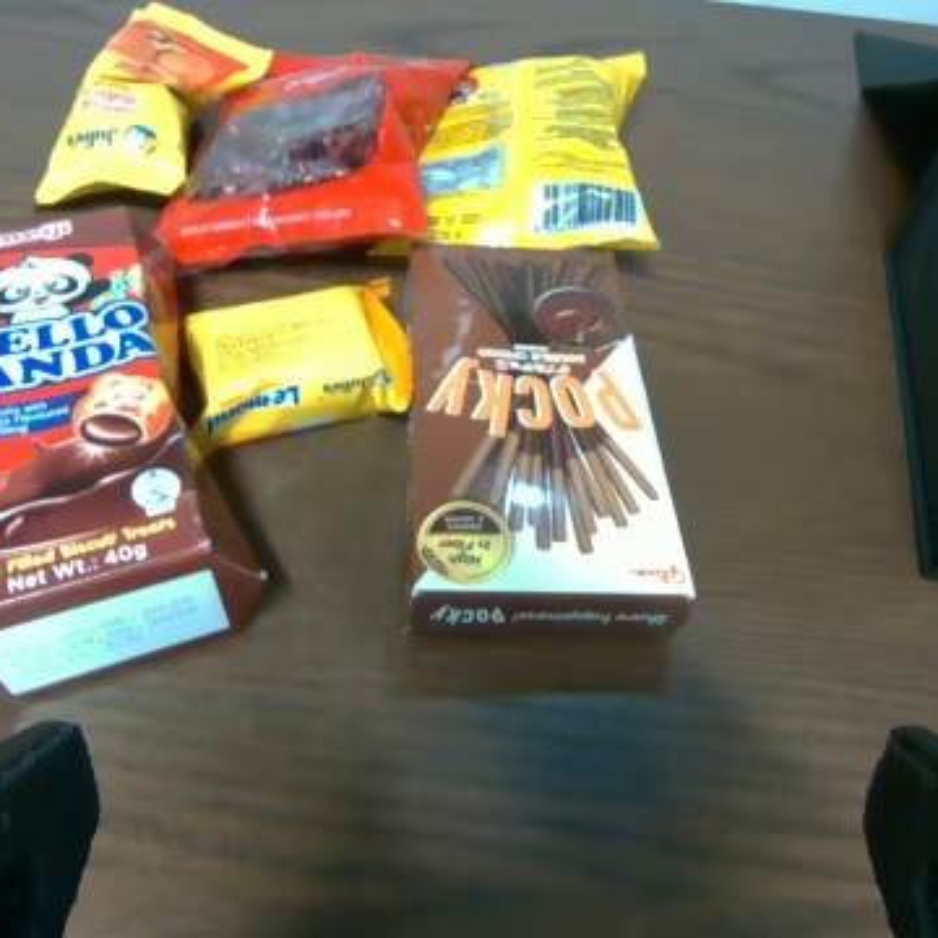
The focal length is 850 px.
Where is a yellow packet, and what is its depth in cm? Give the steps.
Pixel: (298, 355)
Endpoints: (199, 381), (406, 343)
Apparent span = sqrt((406 - 199)**2 + (381 - 343)**2) = 210 px
True span ~ 6.6 cm
Distance from the camera = focal length * true span / apparent span = 850 * 6.6 / 210 = 26.7 cm
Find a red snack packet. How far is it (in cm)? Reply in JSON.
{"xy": [303, 183], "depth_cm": 30.8}
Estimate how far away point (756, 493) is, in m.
0.280
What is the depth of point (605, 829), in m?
0.207
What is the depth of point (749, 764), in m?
0.221
